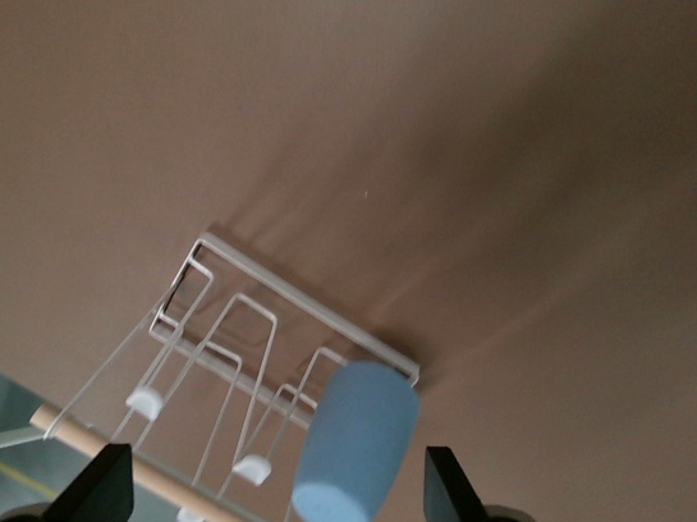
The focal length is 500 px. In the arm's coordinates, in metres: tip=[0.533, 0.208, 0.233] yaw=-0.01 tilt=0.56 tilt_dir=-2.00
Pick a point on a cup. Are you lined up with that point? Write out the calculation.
Cup: pixel (357, 448)
Spot straight below the gripper: (377, 171)
Gap right in the image ≈ 0.012 m, ignoring height (the point only appears left of the landing spot because of the viewpoint)
Gap up in the image ≈ -0.146 m
Image right, in the arm's axes = (cos(yaw), sin(yaw)) = (cos(-0.01), sin(-0.01)) = (1.000, -0.010)
Image up, in the arm's axes = (-sin(yaw), cos(yaw)) = (0.010, 1.000)
Move = gap right × image right + gap up × image up = 0.012 × (1.000, -0.010) + (-0.146) × (0.010, 1.000) = (0.011, -0.146) m
Goal = tip + move = (0.533, 0.208) + (0.011, -0.146) = (0.544, 0.062) m
Distance to move = √(0.011² + (-0.146)²) = 0.146 m
Lined up (within 0.02 m)? 0.146 ≥ 0.02, so no
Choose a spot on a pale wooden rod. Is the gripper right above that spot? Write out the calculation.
Pale wooden rod: pixel (155, 477)
Spot straight below the gripper: (377, 171)
Gap right in the image ≈ -0.113 m
Gap up in the image ≈ -0.149 m
Image right, in the arm's axes = (cos(yaw), sin(yaw)) = (cos(-0.01), sin(-0.01)) = (1.000, -0.010)
Image up, in the arm's axes = (-sin(yaw), cos(yaw)) = (0.010, 1.000)
Move = gap right × image right + gap up × image up = -0.113 × (1.000, -0.010) + (-0.149) × (0.010, 1.000) = (-0.114, -0.148) m
Goal = tip + move = (0.533, 0.208) + (-0.114, -0.148) = (0.419, 0.060) m
Distance to move = √((-0.114)² + (-0.148)²) = 0.187 m
Lined up (within 0.02 m)? 0.187 ≥ 0.02, so no
